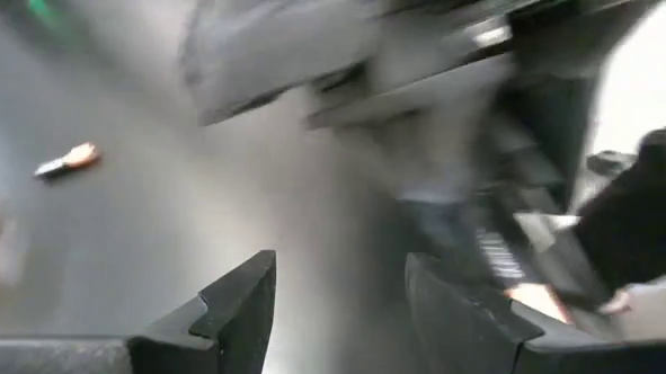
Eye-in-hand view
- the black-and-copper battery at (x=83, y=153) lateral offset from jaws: left by 16.6cm
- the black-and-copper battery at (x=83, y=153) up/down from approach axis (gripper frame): up by 0.5cm
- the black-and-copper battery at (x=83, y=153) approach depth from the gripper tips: 15.0cm
